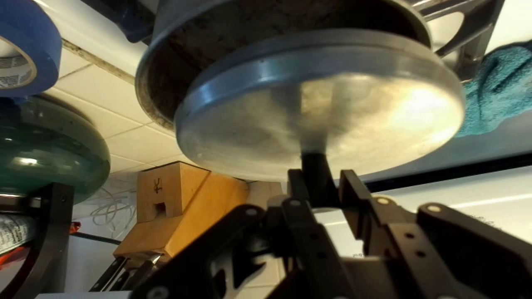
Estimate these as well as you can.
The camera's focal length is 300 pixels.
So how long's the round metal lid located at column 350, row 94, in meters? 0.132 m
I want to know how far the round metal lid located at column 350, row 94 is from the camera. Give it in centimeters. 12.0 cm
